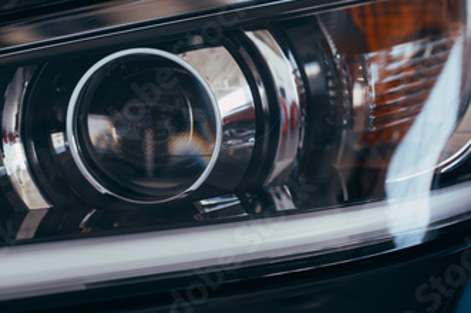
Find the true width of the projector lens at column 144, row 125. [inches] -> 2.8in or so.
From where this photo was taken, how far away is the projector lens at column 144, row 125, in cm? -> Close to 47.5cm.
